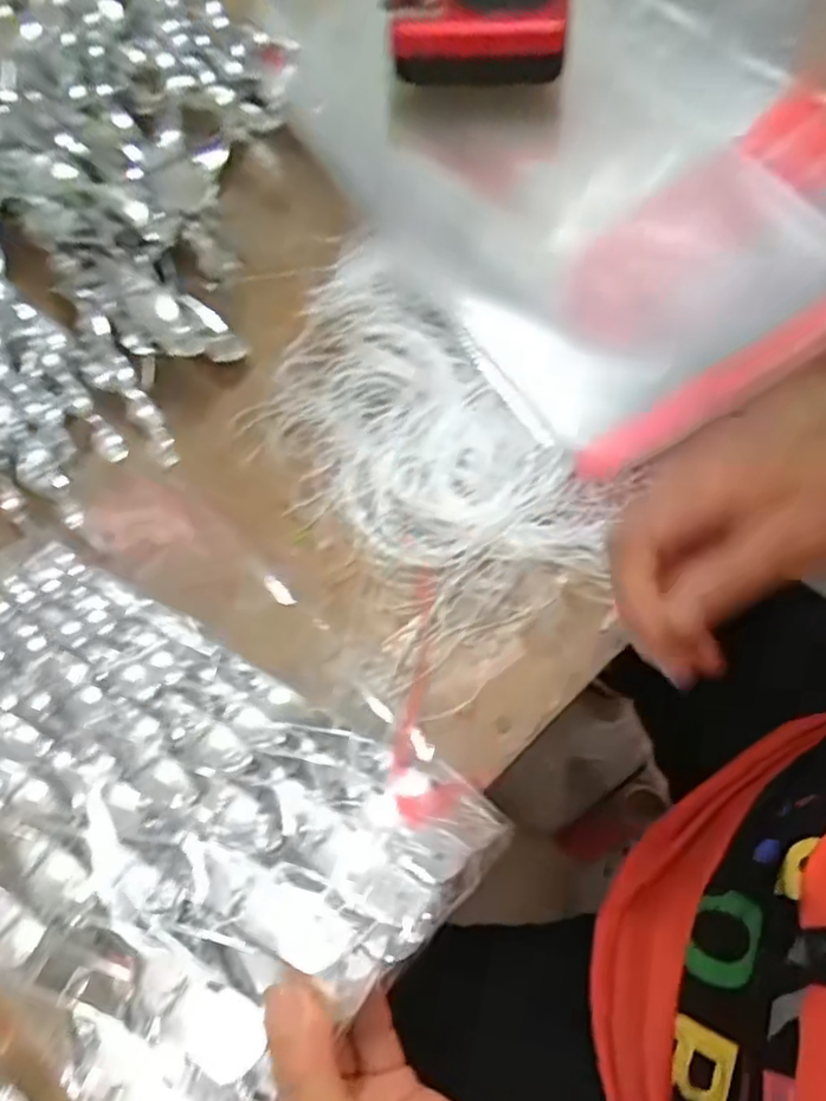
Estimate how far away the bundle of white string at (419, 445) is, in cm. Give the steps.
Edge pixels: (356, 242), (569, 655)
Real size ≈ 26.7 cm
Size in pixels = √((569 − 356)² + (655 − 242)²) = 465 px
Focal length ≈ 750 px
Depth = focal length × real size ÷ size in pixels = 750 × 26.7 ÷ 465 = 43.1 cm
